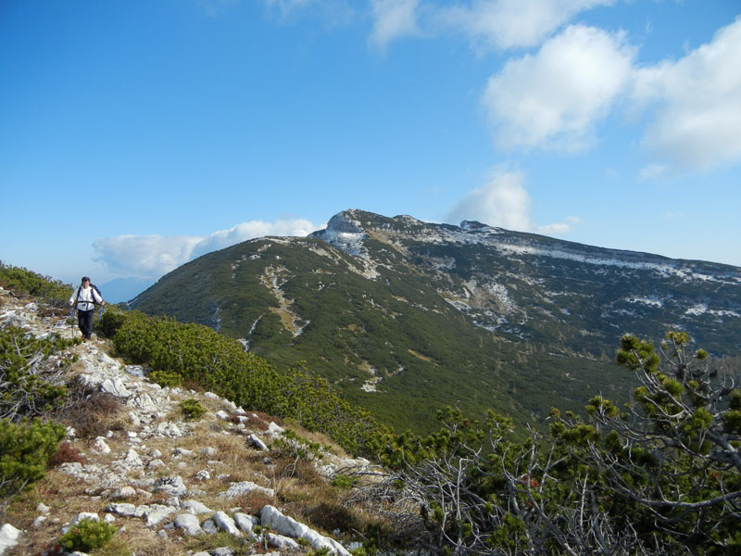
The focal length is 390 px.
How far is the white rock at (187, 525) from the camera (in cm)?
497.7
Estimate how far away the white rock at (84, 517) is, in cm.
461.7
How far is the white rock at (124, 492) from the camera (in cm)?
563.5
